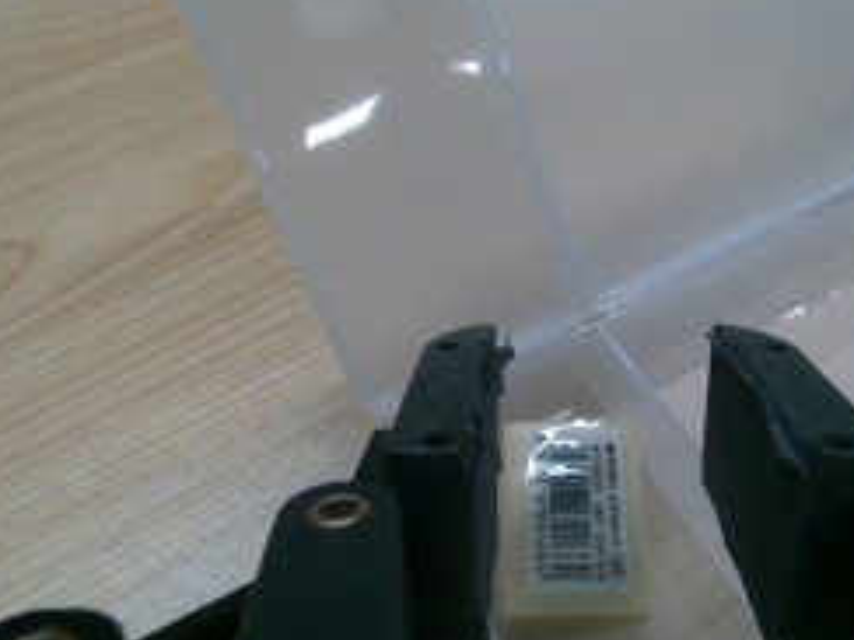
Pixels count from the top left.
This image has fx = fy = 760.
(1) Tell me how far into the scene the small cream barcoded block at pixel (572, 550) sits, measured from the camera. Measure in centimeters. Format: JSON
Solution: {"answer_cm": 11.9}
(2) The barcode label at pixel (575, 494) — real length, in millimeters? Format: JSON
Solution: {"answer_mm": 27}
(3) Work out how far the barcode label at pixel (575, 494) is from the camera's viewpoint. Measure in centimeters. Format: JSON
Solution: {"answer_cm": 12.2}
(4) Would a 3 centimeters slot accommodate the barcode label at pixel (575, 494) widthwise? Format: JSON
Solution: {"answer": true}
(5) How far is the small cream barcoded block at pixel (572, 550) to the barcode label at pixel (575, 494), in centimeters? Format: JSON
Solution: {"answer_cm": 0.9}
